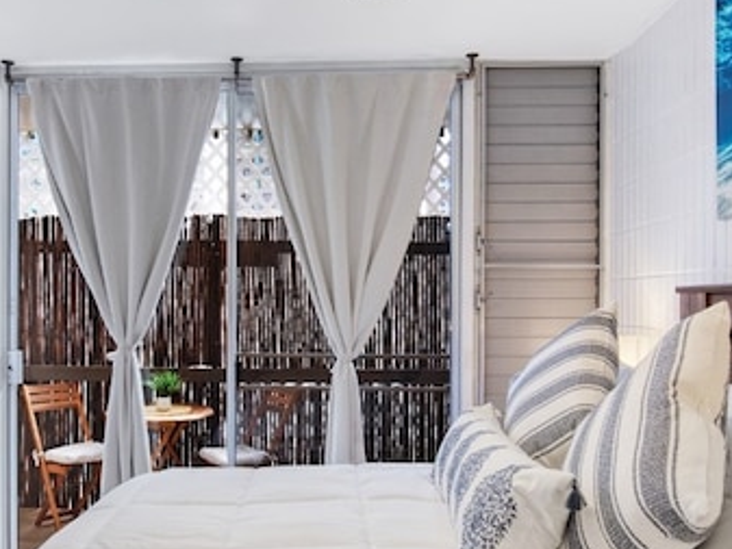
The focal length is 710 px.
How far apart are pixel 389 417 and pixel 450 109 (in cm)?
154

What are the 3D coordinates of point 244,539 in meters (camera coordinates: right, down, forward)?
(-0.29, 0.62, 1.61)

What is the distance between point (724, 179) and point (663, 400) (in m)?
1.46

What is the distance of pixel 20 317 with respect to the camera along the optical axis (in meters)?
3.43

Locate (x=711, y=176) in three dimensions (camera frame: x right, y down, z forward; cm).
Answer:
(118, -33, 255)

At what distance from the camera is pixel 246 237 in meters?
3.49

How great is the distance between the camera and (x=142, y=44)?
3.14 meters

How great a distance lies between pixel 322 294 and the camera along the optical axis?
3.35 m

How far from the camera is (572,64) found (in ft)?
11.5

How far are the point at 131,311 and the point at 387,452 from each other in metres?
1.45

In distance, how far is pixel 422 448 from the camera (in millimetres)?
3568

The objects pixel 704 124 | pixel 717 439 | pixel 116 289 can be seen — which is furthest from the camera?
pixel 116 289

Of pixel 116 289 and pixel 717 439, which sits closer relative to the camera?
pixel 717 439

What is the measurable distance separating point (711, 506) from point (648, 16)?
2.37 m

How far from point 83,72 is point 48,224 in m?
0.76

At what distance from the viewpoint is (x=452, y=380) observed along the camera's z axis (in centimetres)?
349

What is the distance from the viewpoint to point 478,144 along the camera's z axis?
11.3 feet

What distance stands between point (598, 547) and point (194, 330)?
263cm

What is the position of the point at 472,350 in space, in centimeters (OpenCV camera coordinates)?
(49, 36, 337)

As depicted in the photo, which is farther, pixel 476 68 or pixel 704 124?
pixel 476 68

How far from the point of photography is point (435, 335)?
3.54 m

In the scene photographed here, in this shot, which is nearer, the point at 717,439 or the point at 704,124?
the point at 717,439

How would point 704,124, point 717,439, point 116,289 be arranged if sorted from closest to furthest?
1. point 717,439
2. point 704,124
3. point 116,289
